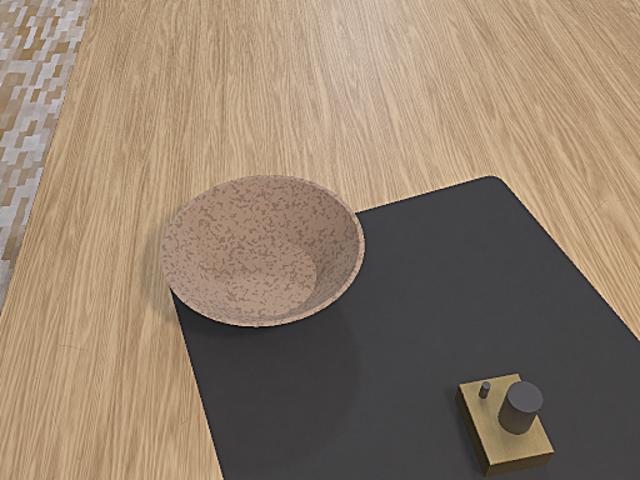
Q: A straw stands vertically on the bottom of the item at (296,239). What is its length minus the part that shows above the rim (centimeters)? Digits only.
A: 4.4
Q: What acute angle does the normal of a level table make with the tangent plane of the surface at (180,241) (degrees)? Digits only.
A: 38
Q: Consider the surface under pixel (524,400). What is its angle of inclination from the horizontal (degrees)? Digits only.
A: 0
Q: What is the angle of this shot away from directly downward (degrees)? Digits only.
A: 42
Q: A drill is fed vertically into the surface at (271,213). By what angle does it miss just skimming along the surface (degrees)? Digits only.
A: 40
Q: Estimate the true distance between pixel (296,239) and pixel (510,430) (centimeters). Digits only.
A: 25.2
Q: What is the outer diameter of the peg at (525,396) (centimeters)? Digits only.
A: 2.3
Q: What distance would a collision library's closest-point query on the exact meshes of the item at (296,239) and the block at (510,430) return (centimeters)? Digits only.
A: 11.0
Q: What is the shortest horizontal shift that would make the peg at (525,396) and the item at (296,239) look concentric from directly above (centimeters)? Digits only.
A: 23.7
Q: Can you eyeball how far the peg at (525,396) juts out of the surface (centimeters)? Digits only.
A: 3.3
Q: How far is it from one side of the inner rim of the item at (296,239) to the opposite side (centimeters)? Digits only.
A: 16.1
